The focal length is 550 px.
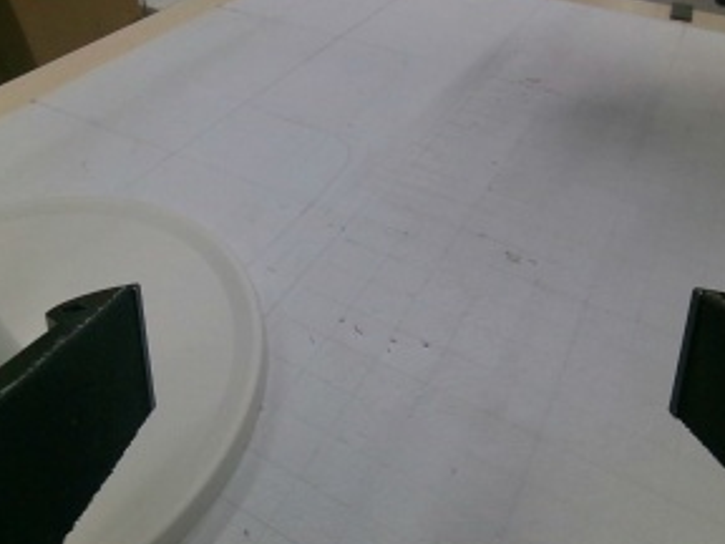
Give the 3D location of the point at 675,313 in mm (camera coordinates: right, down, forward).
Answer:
(150, 20, 262)

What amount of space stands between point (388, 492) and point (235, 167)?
215mm

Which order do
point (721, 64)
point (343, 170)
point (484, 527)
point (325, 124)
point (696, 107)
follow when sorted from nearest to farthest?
point (484, 527) < point (343, 170) < point (325, 124) < point (696, 107) < point (721, 64)

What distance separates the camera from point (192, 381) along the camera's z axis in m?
0.211

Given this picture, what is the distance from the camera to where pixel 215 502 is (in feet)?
0.618

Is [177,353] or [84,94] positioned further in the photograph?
[84,94]

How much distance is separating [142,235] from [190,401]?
0.339 feet

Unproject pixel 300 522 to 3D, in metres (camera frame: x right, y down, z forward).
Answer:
(-0.021, 0.086, 0.185)

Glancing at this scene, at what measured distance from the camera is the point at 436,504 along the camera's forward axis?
19.2cm

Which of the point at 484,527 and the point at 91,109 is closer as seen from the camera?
the point at 484,527

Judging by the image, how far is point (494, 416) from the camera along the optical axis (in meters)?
0.218

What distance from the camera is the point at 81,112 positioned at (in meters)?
0.370

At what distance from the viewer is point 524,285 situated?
270mm

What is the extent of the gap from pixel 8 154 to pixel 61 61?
0.132 m

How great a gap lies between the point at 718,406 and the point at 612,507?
13.5 cm

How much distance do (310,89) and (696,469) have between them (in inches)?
13.12

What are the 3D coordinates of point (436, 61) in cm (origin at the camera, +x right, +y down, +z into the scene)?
(6.1, -17.2, 45.0)

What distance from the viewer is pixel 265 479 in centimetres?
19.5

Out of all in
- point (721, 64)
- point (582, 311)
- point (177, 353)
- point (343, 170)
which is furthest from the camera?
point (721, 64)

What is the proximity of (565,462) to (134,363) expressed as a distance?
0.173 m

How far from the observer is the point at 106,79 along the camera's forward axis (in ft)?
1.327

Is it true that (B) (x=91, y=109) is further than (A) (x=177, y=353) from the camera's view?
Yes

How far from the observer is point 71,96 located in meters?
0.385
